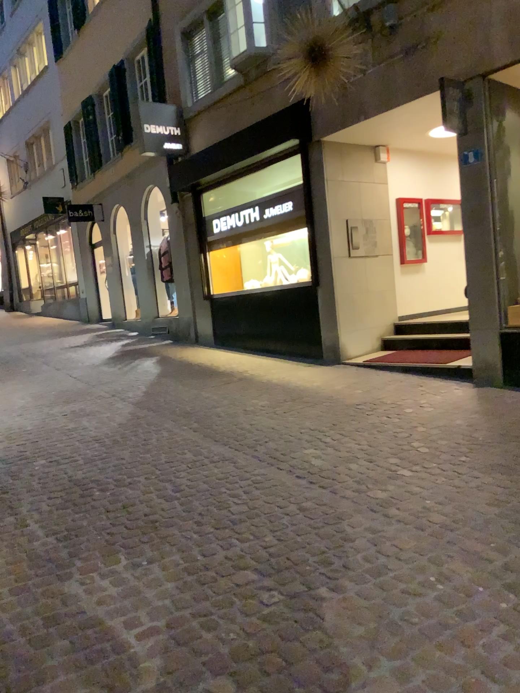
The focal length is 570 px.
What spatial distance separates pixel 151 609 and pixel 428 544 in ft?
4.50

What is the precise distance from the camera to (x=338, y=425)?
4.87 m

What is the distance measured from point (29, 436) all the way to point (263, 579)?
3.14m

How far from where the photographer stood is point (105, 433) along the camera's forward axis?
4.97 metres

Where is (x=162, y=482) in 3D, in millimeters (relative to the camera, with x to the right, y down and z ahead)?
(-644, 957, 3828)

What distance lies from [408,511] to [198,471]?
150 cm

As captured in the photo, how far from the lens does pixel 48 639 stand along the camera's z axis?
7.30 ft

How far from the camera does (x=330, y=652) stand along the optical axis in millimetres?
2090

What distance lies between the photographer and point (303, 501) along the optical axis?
3438 mm

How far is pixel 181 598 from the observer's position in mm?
2461

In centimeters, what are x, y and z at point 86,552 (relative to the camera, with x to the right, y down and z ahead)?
(-88, 109, 291)

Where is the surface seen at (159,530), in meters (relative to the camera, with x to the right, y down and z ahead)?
(-0.54, 1.04, 3.12)

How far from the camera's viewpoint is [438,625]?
2225 mm

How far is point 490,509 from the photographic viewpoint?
125 inches

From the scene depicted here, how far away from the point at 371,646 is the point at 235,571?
2.50 feet

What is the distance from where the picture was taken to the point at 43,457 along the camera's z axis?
14.4ft
